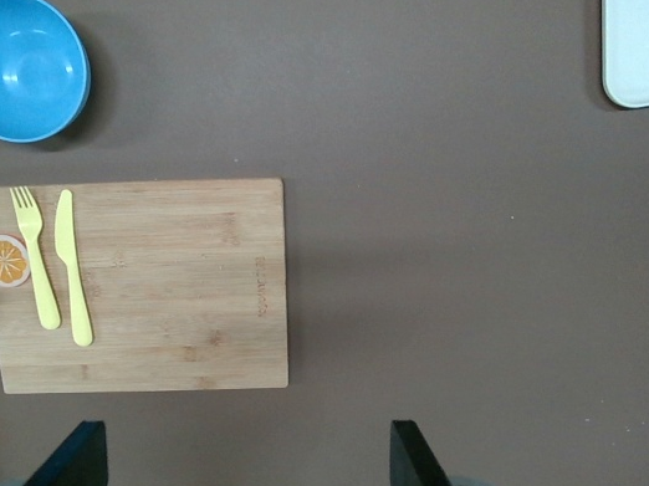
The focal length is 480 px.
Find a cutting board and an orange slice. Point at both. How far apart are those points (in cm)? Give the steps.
Cutting board: at (183, 256), depth ~ 52.5 cm
Orange slice: at (4, 261), depth ~ 52.2 cm
Gap across the image ~ 19.5 cm
Depth gap = 52.5 - 52.2 = 0.3 cm
Distance = sqrt(gap across the image**2 + depth gap**2) = sqrt(19.5**2 + 0.3**2) = 19.5 cm
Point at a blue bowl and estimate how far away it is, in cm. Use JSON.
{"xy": [15, 60], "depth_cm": 48.3}
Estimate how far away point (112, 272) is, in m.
0.528
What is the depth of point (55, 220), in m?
0.515
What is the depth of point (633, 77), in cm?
49.9
